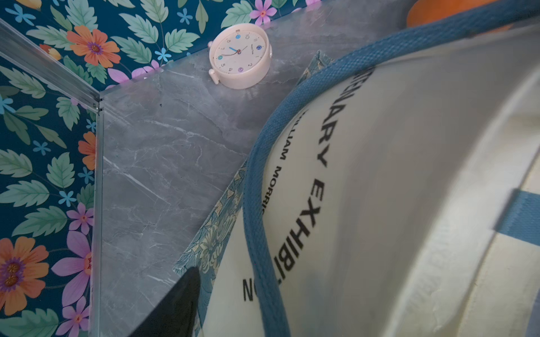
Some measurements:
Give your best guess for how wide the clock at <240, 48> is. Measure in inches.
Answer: The clock at <240, 48>: about 5 inches.
